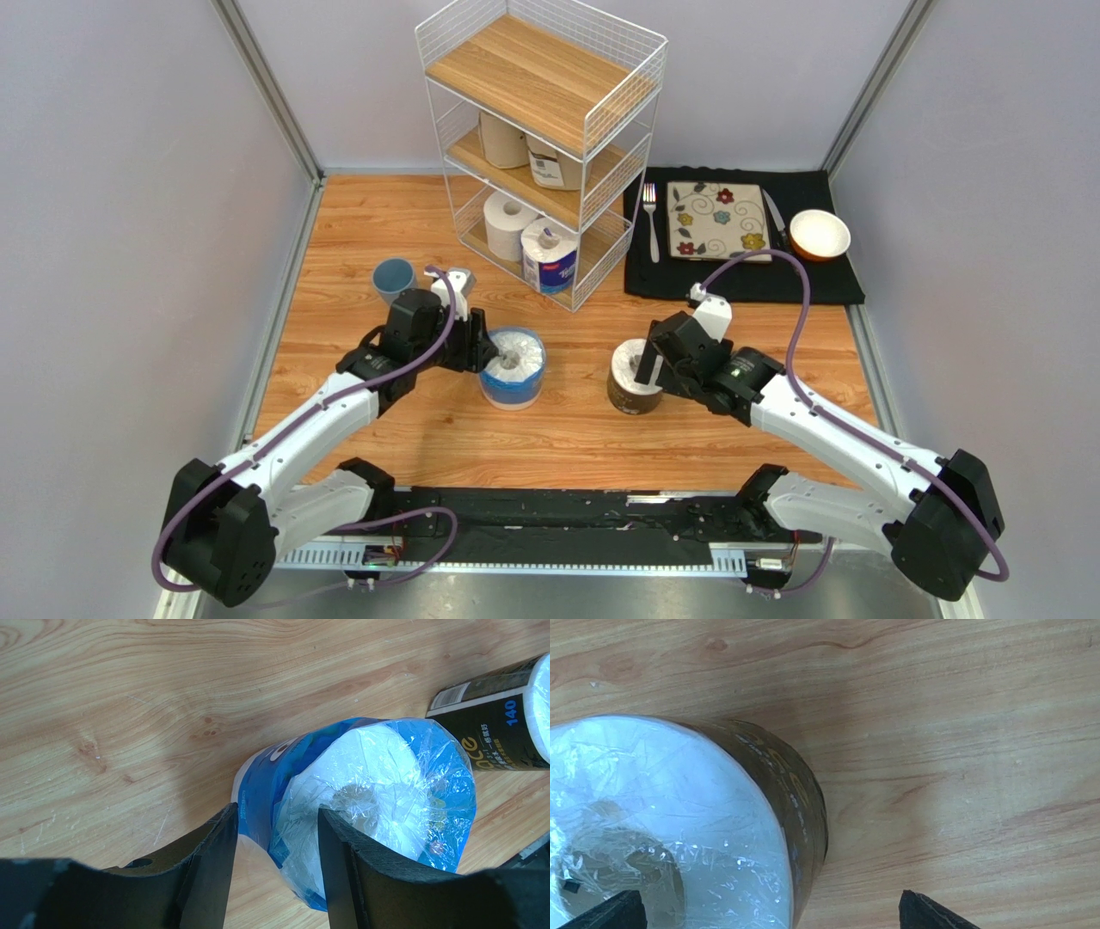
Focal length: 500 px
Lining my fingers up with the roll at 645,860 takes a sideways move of 1.3 inches left.
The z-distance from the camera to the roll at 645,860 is 5.3 inches.
